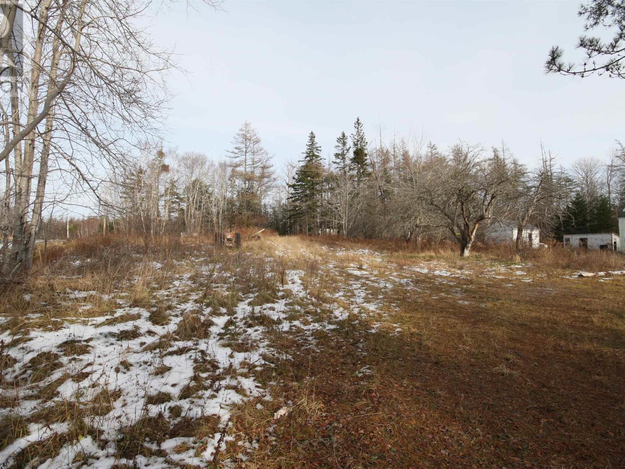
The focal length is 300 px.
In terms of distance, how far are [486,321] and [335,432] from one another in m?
4.30

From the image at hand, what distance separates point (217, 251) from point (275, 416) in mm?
10516

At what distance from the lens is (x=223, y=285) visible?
23.8ft

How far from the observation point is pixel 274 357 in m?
3.98

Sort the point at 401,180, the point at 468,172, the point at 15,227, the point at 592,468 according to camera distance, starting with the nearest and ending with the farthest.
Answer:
the point at 592,468 < the point at 15,227 < the point at 468,172 < the point at 401,180

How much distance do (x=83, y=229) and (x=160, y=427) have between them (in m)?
20.5

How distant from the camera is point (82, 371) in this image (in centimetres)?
309

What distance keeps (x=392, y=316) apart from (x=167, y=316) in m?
4.14

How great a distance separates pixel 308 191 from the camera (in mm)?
35721

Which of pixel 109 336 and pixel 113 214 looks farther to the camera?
pixel 113 214

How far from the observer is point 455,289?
887 cm

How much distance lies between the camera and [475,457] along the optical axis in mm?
2294

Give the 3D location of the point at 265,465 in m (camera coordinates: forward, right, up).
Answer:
(2.21, -0.36, -1.72)

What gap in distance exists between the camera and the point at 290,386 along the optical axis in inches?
129

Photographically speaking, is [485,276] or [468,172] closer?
[485,276]

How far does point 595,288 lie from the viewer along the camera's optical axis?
28.2 ft

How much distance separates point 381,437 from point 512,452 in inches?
38.1

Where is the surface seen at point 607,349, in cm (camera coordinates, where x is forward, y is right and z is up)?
(433, 410, -160)

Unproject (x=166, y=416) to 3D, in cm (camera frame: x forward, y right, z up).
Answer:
(265, -133, -165)

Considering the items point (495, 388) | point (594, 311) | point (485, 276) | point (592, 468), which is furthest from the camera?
point (485, 276)

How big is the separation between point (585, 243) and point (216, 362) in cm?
3406

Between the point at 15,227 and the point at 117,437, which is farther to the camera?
the point at 15,227

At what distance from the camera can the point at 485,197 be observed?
1569cm
